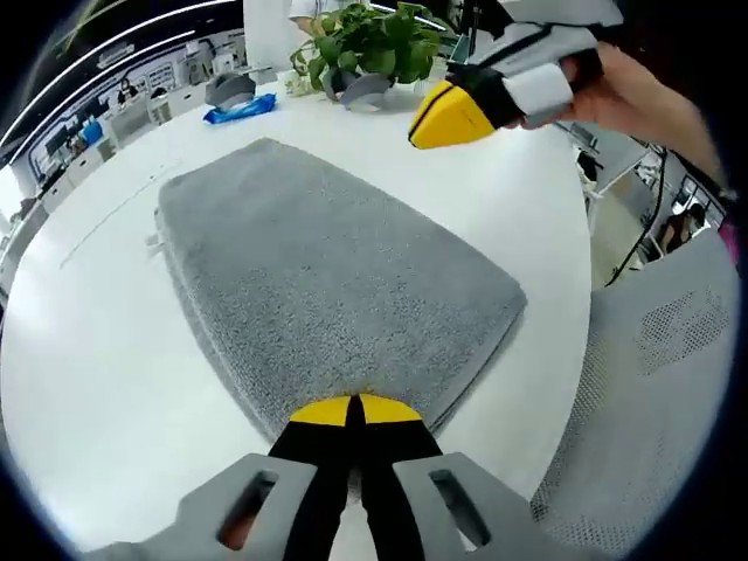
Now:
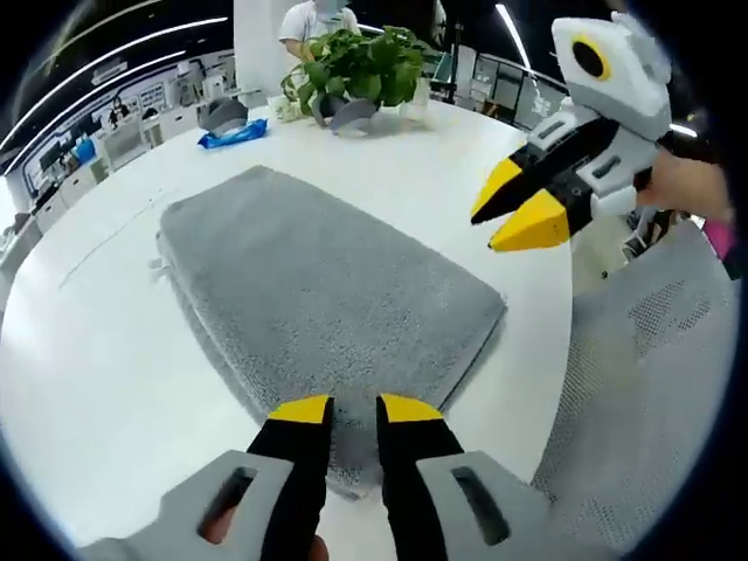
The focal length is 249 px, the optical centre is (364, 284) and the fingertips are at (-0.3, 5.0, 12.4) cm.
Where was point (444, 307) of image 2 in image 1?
[459, 296]
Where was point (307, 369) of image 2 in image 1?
[303, 363]
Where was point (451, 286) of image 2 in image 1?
[468, 272]
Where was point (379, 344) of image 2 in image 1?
[384, 335]
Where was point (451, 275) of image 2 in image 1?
[468, 258]
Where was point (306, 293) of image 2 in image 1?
[307, 272]
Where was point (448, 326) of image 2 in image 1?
[462, 318]
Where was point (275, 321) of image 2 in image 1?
[270, 303]
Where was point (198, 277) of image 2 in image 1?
[190, 253]
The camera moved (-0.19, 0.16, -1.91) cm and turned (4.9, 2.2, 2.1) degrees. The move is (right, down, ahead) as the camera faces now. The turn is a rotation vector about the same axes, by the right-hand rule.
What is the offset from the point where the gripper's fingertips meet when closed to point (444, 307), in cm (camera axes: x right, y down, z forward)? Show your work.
Match in image 1: (459, 296)
Lens distortion: small
Without the rotation = (459, 296) rotated by (-4.9, -2.2, -2.1) degrees = (450, 314)
Shift in y = 314 - 307 = 7 px, too small to triangulate
Depth ≈ 17.1 cm
Right of the camera ≈ 5.7 cm
Down from the camera ≈ 1.7 cm
Offset = (right, down, depth) - fingertips = (5.7, 1.7, 17.1) - (-0.3, 5.0, 12.4) = (6.0, -3.3, 4.7) cm
Between the fingers? no
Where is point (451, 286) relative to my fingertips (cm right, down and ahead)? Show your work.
Match in image 1: (468, 272)
Lens distortion: small
Without the rotation = (468, 272) rotated by (-4.9, -2.2, -2.1) degrees = (457, 290)
Shift in x = 457 - 451 = 6 px, too small to triangulate
Depth ≈ 18.5 cm
Right of the camera ≈ 6.7 cm
Down from the camera ≈ 0.2 cm
Offset = (right, down, depth) - fingertips = (6.7, 0.2, 18.5) - (-0.3, 5.0, 12.4) = (7.0, -4.8, 6.1) cm
Between the fingers? no
